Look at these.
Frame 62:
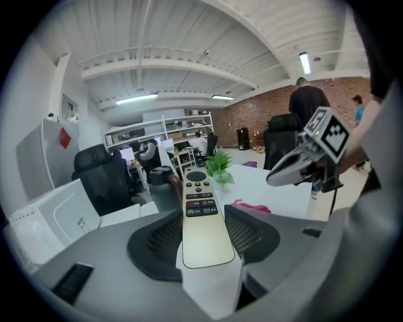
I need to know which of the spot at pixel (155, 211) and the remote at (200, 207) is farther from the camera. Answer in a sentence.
Comparing how far the spot at pixel (155, 211) and the remote at (200, 207) are from the camera, the farther is the spot at pixel (155, 211).
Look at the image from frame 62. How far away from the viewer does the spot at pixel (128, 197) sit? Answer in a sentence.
The estimated depth of the spot at pixel (128, 197) from the camera is 0.67 m.
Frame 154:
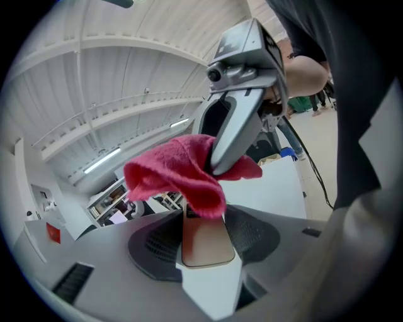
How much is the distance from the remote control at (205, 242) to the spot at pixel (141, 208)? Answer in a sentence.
The distance of the remote control at (205, 242) from the spot at pixel (141, 208) is about 1.49 m.
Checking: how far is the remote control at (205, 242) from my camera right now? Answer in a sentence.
The depth at the remote control at (205, 242) is 0.06 m.
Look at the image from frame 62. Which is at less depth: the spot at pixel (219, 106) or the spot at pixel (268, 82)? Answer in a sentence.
Of the two, the spot at pixel (219, 106) and the spot at pixel (268, 82), the one nearest the camera is the spot at pixel (268, 82).
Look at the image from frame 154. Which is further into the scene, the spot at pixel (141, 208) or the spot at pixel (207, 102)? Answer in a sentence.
As for the spot at pixel (141, 208) and the spot at pixel (207, 102), the farther away is the spot at pixel (141, 208).
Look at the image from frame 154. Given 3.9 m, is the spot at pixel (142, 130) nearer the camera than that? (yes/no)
Yes
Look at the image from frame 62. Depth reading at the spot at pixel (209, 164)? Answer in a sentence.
In camera coordinates, the spot at pixel (209, 164) has a depth of 0.50 m.
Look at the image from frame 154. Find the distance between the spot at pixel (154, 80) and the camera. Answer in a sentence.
The camera sees the spot at pixel (154, 80) at a depth of 1.62 m.
